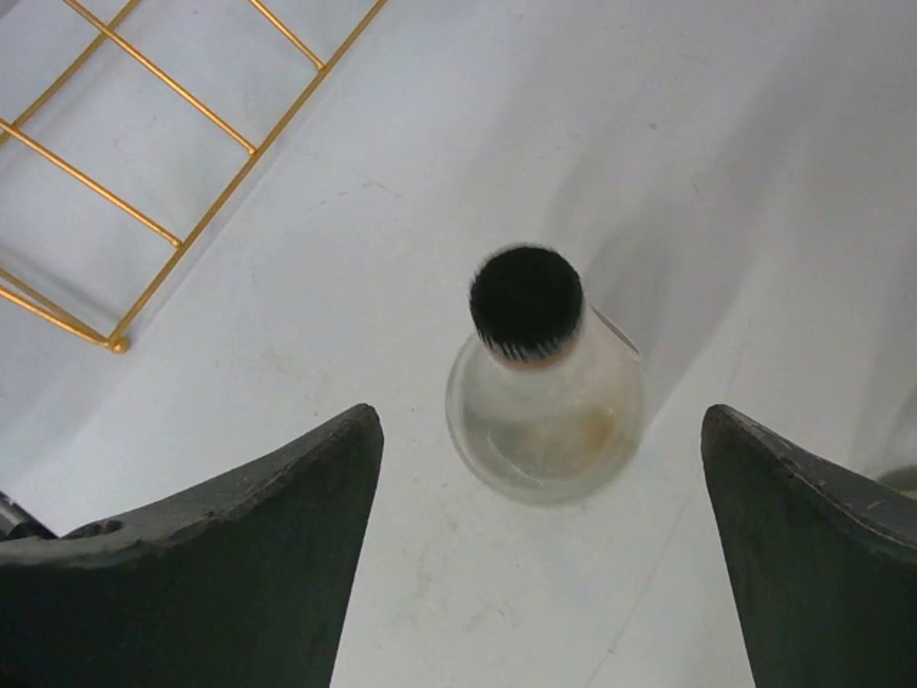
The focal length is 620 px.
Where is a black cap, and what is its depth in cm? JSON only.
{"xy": [525, 297], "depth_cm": 15.2}
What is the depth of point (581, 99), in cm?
46.3
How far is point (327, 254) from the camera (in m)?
0.43
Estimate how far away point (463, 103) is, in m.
0.47
